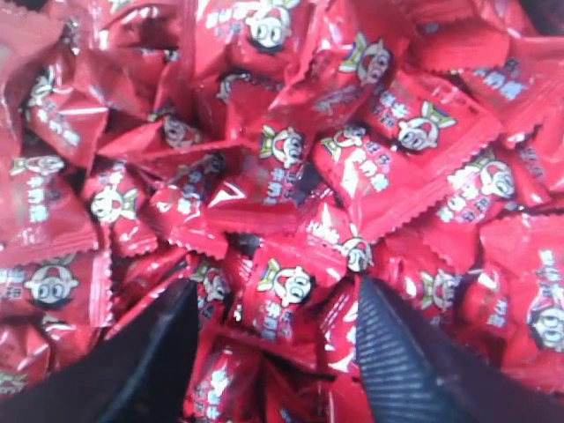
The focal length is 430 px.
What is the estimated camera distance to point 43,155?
13.0 centimetres

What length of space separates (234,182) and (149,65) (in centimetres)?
3.9

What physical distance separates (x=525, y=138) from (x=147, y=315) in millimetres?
102

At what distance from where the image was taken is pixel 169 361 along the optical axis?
9.3cm

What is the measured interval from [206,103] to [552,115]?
9.0 cm

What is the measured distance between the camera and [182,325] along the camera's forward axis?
0.102 m

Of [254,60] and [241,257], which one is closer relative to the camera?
[254,60]

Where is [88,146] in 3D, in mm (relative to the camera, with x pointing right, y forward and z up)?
(-56, 127, 14)

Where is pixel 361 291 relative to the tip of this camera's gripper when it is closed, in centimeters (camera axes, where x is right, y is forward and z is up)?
(2.1, -0.7, 0.6)

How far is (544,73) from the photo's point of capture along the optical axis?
0.347 feet

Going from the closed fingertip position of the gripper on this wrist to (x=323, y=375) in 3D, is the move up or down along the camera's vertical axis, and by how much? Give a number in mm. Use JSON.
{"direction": "down", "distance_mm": 20}

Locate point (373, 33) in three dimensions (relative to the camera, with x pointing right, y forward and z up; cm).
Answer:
(2.3, 10.8, 4.0)

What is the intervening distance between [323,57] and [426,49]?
0.092 feet

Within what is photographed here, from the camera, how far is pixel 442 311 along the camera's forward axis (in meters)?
0.121

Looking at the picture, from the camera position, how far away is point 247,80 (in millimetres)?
119

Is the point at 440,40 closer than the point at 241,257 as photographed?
Yes

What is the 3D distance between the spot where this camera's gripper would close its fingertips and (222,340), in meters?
0.022

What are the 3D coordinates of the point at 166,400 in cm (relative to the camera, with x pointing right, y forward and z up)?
(-2.4, 9.2, -4.3)

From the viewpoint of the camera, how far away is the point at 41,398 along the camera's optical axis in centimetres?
6.3

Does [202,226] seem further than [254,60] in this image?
Yes

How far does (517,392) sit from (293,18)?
0.089m

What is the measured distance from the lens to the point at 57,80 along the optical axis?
127 millimetres

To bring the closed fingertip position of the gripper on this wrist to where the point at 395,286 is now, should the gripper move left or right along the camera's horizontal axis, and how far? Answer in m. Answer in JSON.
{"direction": "right", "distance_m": 0.031}

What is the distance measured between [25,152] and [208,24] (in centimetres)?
6.7

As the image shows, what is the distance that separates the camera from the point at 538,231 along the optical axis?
114mm
